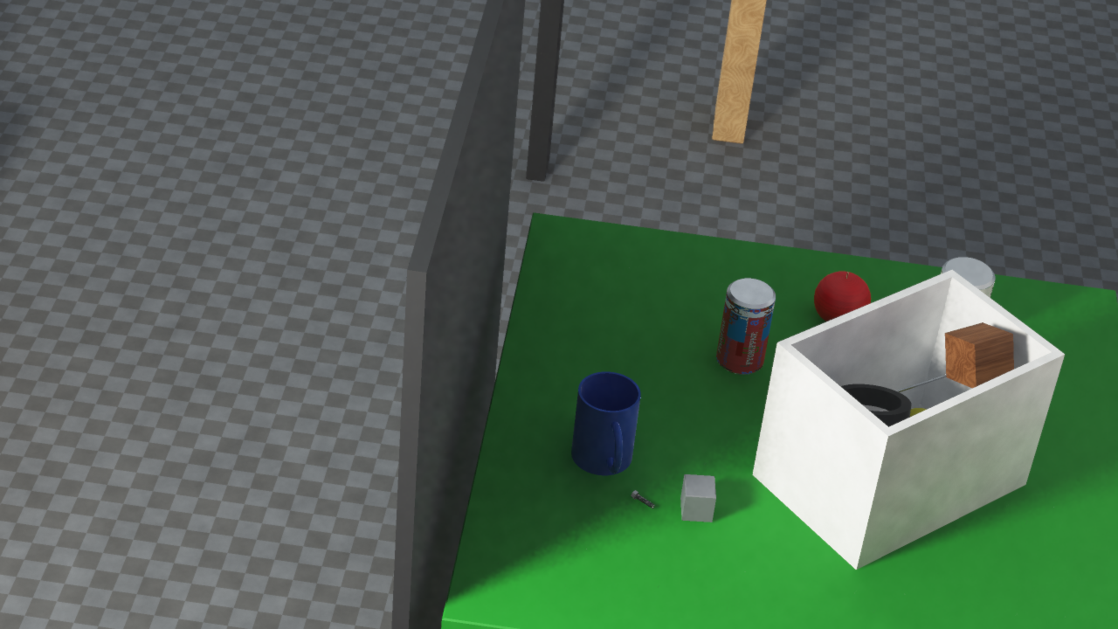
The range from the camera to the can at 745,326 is 9.0 feet.
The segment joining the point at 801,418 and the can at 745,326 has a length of 0.8 feet.
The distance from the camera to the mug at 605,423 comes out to 8.5 feet.
